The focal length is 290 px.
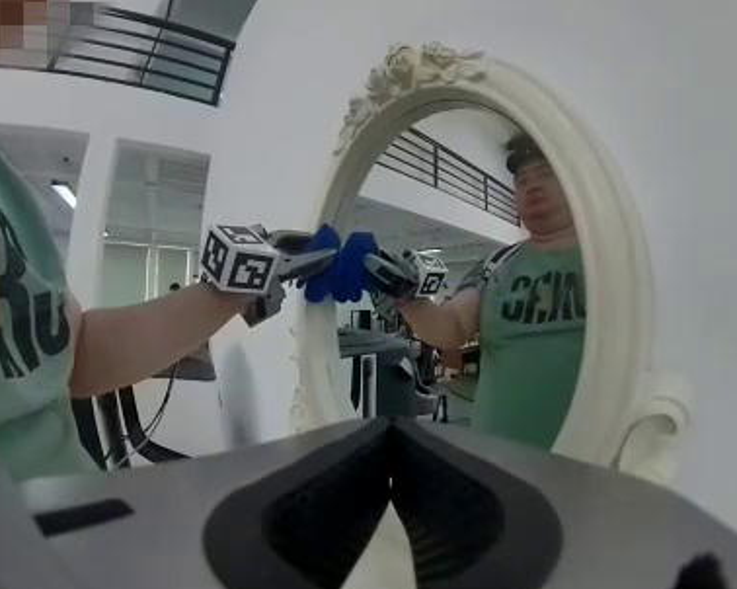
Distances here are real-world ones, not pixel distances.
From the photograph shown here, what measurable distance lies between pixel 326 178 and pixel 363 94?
0.522 feet

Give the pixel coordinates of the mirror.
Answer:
(513, 293)

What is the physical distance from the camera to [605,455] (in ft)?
0.57

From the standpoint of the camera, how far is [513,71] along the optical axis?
0.752ft

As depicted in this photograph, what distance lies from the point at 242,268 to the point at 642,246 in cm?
41.1

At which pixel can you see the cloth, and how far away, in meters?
(340, 264), 0.501 meters

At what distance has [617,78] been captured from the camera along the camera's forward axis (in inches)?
6.68

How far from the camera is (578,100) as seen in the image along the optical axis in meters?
0.20

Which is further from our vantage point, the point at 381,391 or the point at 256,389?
the point at 381,391

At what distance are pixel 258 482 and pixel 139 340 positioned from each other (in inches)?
15.28

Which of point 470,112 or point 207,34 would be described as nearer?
point 470,112

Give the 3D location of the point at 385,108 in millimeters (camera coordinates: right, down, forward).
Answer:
(22, -277, 389)

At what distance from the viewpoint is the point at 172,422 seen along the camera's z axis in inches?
28.60

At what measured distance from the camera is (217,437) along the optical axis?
817 mm

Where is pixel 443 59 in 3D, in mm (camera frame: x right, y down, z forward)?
(86, -281, 284)

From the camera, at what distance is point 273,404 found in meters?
0.80

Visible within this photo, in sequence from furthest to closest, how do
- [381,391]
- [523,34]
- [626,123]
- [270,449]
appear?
[381,391]
[523,34]
[626,123]
[270,449]

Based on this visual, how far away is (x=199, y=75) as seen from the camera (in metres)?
2.24

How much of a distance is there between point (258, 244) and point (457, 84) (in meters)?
0.32
